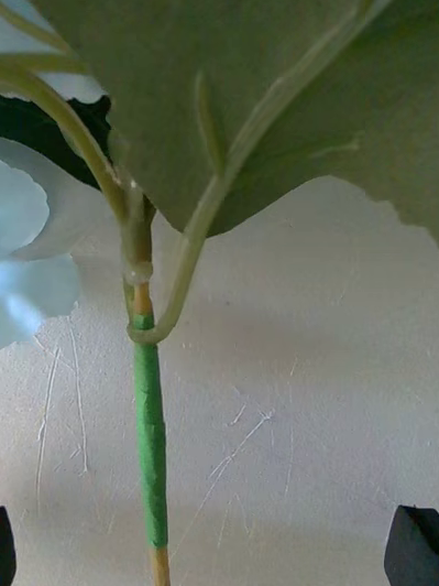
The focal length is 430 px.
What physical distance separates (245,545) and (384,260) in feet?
0.269

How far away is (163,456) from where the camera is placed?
0.108 metres

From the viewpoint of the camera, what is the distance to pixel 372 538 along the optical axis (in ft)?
0.374

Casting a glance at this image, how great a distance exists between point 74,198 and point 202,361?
4.8 cm

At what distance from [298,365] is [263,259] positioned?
0.090ft

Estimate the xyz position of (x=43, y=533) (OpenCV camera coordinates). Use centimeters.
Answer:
(-4.6, 6.3, 10.9)

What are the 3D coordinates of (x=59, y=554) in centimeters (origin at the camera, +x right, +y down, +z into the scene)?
(-4.2, 7.0, 11.0)

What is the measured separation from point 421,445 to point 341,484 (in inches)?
0.90

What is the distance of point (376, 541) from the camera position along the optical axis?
114 millimetres

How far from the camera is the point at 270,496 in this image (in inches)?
4.36

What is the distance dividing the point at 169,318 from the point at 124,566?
0.069m

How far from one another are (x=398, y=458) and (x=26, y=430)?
95 mm

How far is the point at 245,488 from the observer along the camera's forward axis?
0.110 meters

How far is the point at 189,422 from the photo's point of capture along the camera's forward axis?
0.350 ft

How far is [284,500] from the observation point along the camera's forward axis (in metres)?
0.111

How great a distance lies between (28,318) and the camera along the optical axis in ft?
0.317

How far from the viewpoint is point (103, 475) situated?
0.107 m

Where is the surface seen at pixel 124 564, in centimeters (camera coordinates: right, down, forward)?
(-2.5, 7.3, 11.1)
